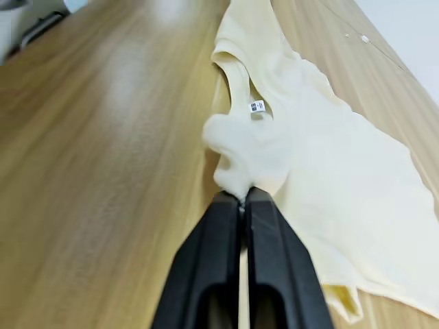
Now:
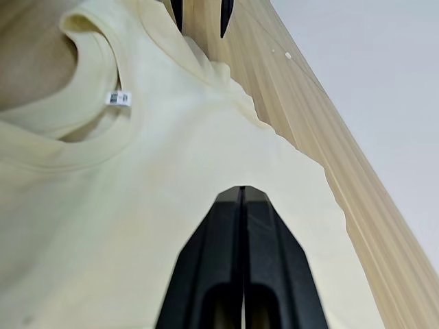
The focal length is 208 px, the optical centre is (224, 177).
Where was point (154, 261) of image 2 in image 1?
hidden
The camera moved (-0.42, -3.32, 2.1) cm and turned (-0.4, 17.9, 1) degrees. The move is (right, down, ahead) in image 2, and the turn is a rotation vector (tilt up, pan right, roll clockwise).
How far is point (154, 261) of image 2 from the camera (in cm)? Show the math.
In image 1: hidden, so can't triangulate
Depth by eye ≈ 15.6 cm
